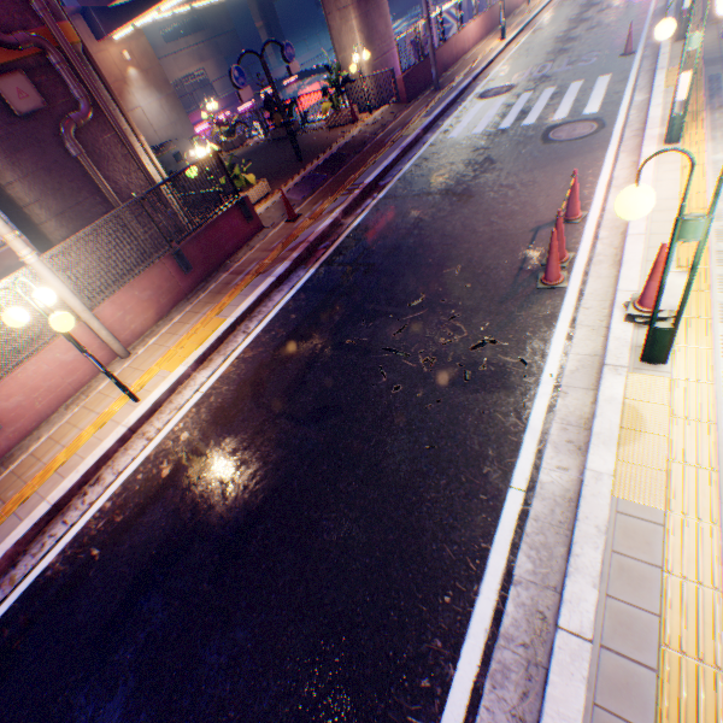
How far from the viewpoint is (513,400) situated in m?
4.65

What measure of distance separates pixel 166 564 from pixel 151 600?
0.37m

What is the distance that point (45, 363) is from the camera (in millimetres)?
6839

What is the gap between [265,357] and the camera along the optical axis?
677 cm

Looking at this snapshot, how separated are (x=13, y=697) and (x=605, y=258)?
9064mm

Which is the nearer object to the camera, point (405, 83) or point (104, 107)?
point (104, 107)

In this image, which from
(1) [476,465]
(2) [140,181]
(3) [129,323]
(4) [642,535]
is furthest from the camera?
(2) [140,181]

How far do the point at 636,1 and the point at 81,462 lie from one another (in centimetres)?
2722

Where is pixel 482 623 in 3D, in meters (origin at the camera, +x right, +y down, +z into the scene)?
(1.00, 2.17, 3.22)

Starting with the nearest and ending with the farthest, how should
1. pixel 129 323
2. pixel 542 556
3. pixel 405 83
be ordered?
1. pixel 542 556
2. pixel 129 323
3. pixel 405 83

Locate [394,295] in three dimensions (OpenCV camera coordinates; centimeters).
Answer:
(59, -118, 693)

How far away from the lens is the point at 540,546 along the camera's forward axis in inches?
137

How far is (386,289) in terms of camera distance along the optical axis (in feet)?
23.4

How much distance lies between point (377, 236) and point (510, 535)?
22.6 feet

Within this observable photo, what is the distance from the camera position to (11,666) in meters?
4.14

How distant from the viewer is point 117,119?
8.24 meters

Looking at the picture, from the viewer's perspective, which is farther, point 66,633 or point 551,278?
point 551,278

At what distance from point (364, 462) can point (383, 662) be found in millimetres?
1932

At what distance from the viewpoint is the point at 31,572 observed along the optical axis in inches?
195

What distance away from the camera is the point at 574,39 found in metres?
16.2

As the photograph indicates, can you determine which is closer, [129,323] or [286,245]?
[129,323]

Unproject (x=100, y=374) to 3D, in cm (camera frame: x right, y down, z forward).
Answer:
(-518, 25, 758)

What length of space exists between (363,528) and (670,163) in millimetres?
8113
